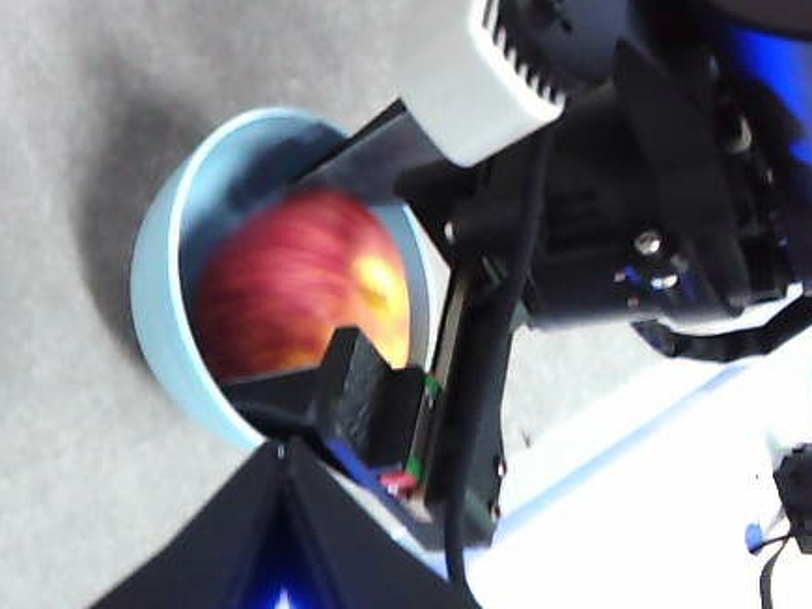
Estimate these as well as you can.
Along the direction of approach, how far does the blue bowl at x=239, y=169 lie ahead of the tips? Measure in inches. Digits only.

7

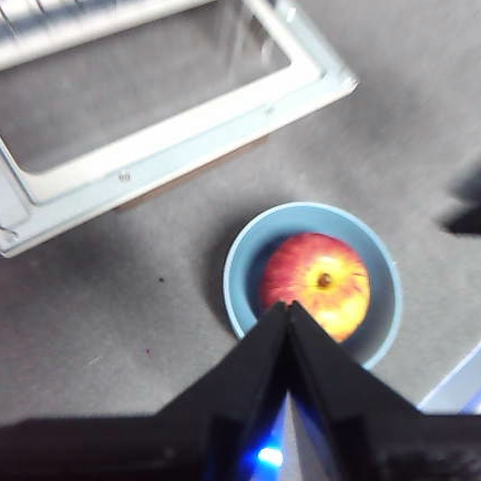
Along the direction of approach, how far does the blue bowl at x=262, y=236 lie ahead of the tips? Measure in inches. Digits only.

9

